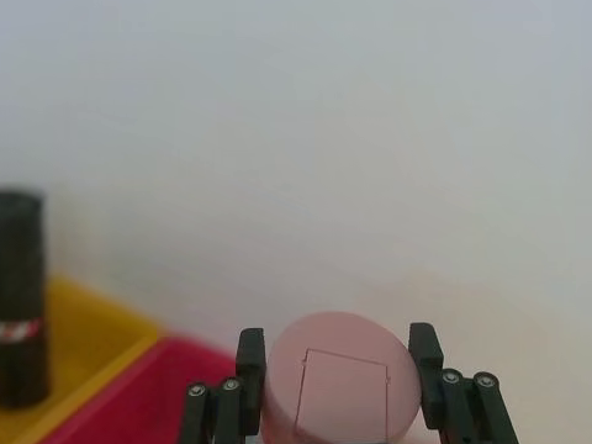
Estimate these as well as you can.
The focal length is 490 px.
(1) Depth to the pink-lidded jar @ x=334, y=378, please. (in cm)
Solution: 13.5 cm.
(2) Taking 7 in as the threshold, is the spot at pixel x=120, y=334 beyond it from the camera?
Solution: Yes.
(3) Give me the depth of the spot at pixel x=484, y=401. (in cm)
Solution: 13.0 cm.
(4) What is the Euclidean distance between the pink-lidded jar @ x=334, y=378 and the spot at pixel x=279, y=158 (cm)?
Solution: 17.8 cm.
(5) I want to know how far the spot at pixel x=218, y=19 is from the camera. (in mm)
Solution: 280 mm.
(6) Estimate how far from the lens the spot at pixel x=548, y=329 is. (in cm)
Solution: 25.1 cm.
